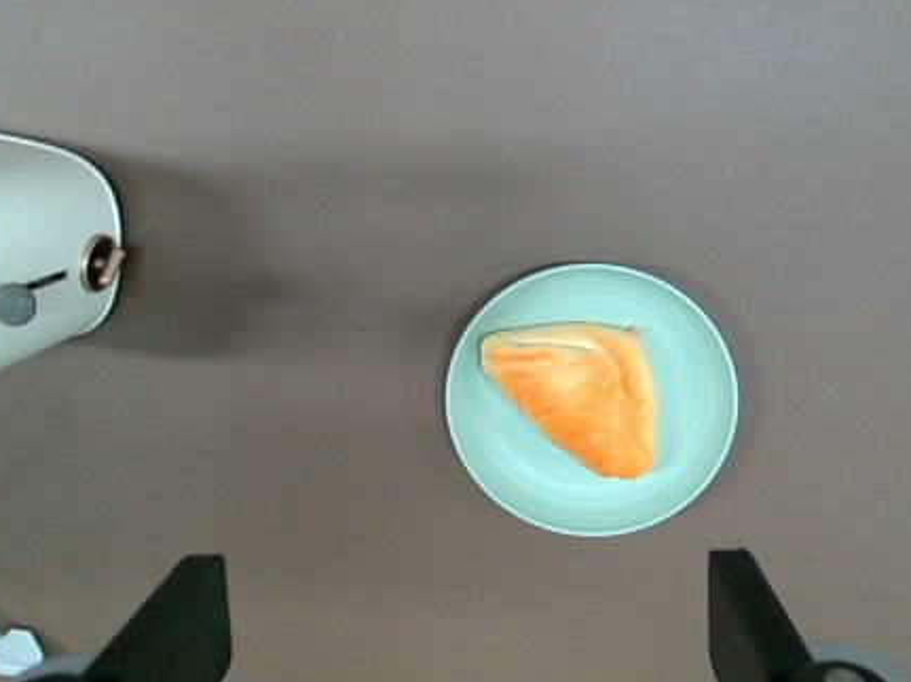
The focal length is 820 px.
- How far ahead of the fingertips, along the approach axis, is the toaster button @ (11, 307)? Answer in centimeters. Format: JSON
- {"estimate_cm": 28.7}
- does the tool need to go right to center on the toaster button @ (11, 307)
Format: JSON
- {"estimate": false}
